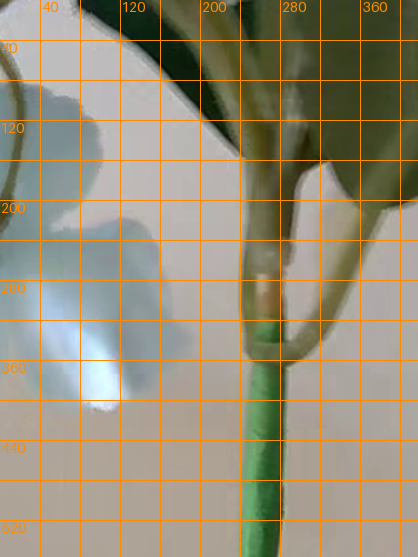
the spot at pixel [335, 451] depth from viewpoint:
0.258 metres
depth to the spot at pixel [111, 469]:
0.260 metres
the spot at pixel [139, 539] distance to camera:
0.263 metres
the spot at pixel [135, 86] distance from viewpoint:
0.246 metres
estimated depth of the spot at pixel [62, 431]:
0.259 metres
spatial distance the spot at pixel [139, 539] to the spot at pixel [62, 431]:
0.053 metres
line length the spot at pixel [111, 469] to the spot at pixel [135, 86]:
0.144 metres
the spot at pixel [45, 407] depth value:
0.258 metres
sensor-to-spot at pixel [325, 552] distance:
0.263 metres
